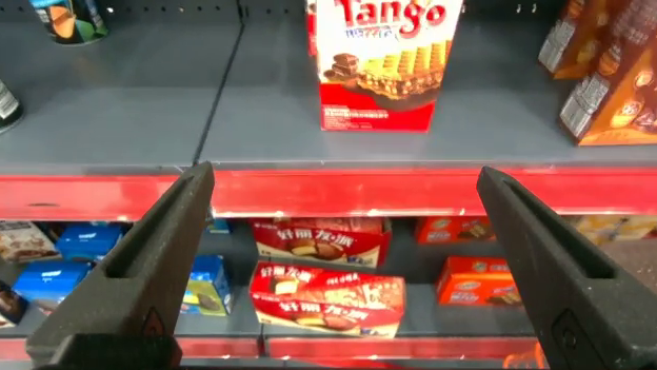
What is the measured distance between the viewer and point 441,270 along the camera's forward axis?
61.2 cm

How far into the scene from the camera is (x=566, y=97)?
0.346 meters

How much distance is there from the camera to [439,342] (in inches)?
23.13

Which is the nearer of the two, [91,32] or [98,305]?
[98,305]

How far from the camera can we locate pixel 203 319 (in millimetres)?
595

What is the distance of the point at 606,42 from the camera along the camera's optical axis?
262mm

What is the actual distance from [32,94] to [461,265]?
0.620 meters

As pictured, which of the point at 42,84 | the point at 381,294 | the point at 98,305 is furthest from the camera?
the point at 381,294

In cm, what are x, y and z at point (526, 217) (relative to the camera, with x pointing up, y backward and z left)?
(-0.9, -9.6, -5.5)

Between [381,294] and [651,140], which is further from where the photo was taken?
[381,294]

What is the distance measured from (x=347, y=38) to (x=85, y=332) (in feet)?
0.775

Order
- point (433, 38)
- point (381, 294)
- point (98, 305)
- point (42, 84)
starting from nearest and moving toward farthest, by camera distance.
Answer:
point (98, 305)
point (433, 38)
point (42, 84)
point (381, 294)

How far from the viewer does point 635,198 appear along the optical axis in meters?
0.286

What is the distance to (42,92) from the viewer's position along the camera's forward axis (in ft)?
1.170

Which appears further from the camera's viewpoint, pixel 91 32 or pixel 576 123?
pixel 91 32

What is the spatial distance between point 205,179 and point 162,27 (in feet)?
1.457

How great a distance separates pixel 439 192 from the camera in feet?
0.928

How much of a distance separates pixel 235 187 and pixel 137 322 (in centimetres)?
21.7

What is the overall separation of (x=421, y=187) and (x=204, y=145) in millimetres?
189

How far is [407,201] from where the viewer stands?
284 mm

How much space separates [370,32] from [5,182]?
31.9cm

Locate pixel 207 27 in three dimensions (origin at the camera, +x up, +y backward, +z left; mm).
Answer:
(210, -456, 162)

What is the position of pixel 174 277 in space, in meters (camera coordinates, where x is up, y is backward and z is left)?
(-0.024, -0.087, 0.040)
